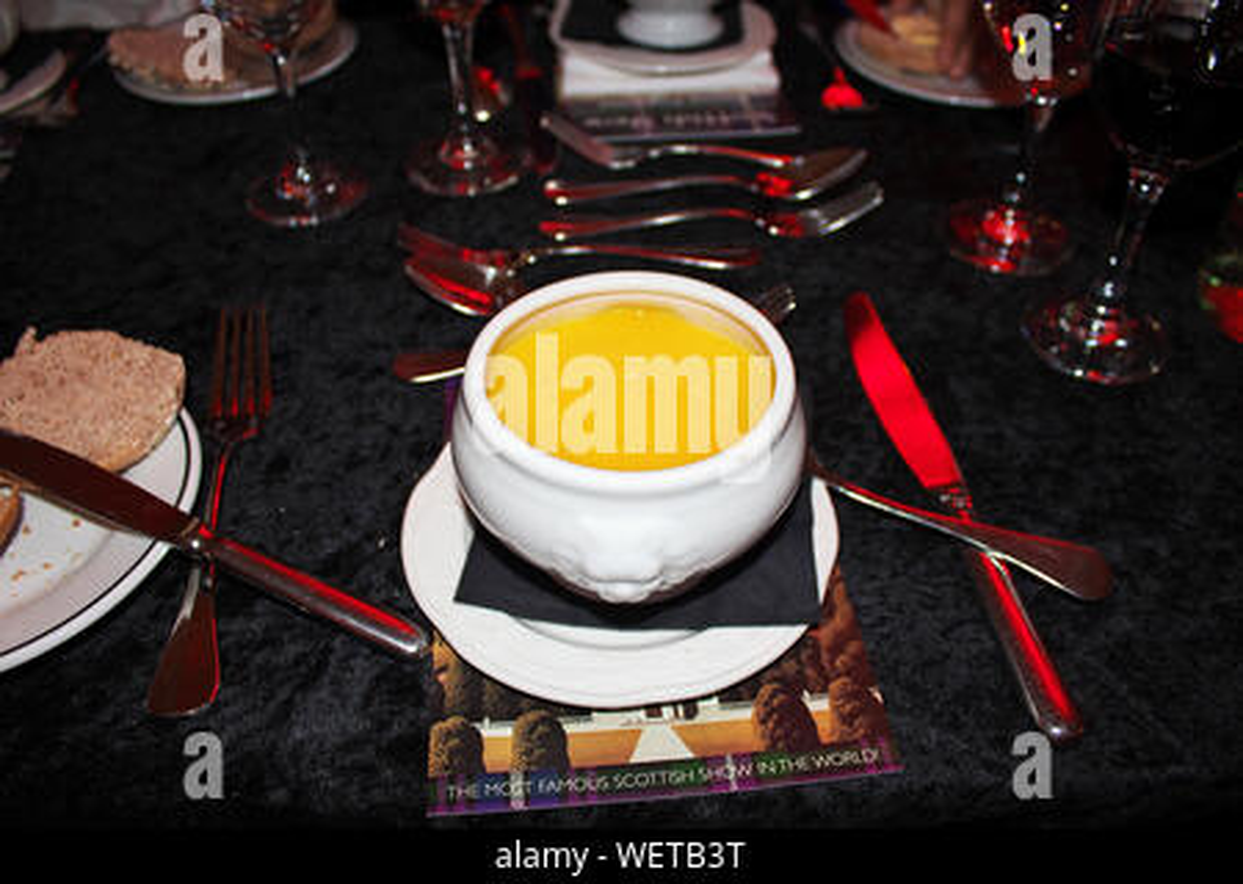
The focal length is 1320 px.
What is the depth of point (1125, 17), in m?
0.540
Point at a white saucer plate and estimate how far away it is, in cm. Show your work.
Location: (578, 647)
Edge pixels: (407, 581), (766, 664)
Apparent size = sqrt((766 - 407)^2 + (664 - 581)^2) = 368 px
Real size ≈ 12.2 cm
Distance = focal length * real size / apparent size = 1320 * 12.2 / 368 = 43.8 cm
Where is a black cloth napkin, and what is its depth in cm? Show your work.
Location: (694, 609)
Edge pixels: (457, 595), (816, 578)
Apparent size = sqrt((816 - 457)^2 + (595 - 578)^2) = 359 px
Real size ≈ 12.2 cm
Distance = focal length * real size / apparent size = 1320 * 12.2 / 359 = 44.9 cm
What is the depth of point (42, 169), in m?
0.740
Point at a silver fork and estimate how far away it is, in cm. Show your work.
Location: (230, 429)
Edge pixels: (178, 714), (252, 308)
Apparent size = sqrt((252 - 178)^2 + (714 - 308)^2) = 413 px
Real size ≈ 17.2 cm
Distance = focal length * real size / apparent size = 1320 * 17.2 / 413 = 55.0 cm
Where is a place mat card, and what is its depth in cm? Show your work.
Location: (664, 738)
Edge pixels: (432, 755), (879, 705)
Apparent size = sqrt((879 - 432)^2 + (755 - 705)^2) = 450 px
Real size ≈ 15.0 cm
Distance = focal length * real size / apparent size = 1320 * 15.0 / 450 = 44.0 cm
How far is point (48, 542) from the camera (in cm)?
48.3
